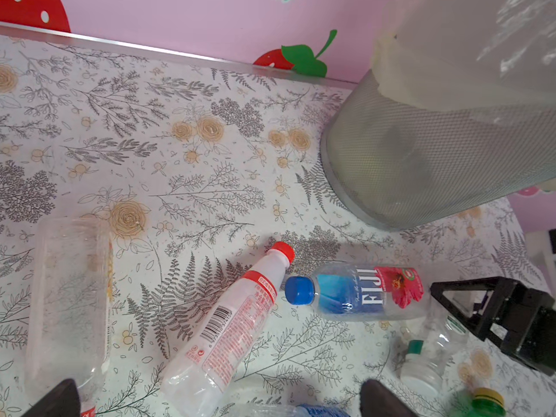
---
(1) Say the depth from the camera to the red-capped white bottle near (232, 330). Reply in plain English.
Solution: Somewhere near 0.260m.
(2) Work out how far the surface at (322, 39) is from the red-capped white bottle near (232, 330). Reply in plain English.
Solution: Just about 0.457m.
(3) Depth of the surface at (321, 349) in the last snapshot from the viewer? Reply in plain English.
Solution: It's 0.355m away.
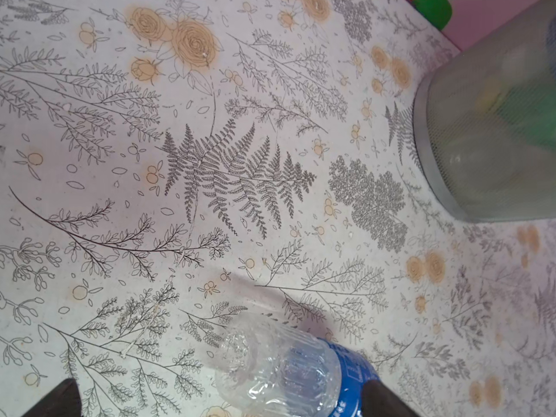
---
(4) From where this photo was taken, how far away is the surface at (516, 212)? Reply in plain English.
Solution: It's 0.383m away.
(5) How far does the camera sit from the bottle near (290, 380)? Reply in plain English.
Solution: Roughly 0.192m.
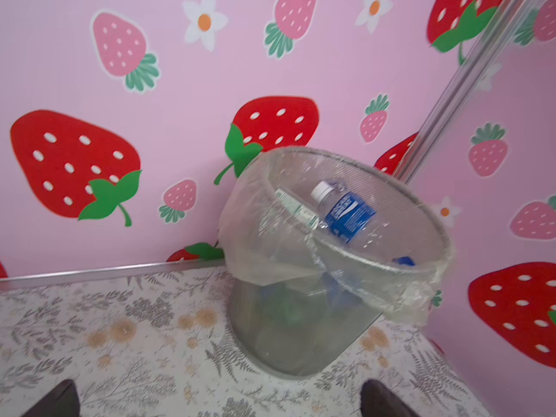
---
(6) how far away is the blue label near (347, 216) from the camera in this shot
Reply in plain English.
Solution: It's about 0.451m away.
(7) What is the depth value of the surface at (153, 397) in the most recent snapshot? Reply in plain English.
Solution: Maybe 0.374m.
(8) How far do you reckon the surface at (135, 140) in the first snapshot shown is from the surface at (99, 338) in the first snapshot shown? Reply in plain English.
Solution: Around 0.221m, point to point.
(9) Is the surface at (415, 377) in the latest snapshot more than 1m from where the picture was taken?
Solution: No
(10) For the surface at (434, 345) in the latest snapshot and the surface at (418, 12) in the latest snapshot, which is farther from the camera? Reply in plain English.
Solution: The surface at (434, 345) in the latest snapshot is more distant.
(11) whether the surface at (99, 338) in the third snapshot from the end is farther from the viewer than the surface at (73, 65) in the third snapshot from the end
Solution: No
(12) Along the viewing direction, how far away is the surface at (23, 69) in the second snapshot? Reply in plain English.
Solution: The camera is 0.175m from the surface at (23, 69) in the second snapshot.
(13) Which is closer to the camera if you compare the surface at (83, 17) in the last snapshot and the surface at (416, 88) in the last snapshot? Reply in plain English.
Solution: The surface at (83, 17) in the last snapshot is closer to the camera.
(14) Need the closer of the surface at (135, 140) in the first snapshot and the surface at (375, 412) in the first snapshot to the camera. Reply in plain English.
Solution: The surface at (375, 412) in the first snapshot is the nearer one.
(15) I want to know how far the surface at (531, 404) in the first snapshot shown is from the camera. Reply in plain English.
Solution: That's 0.471m.
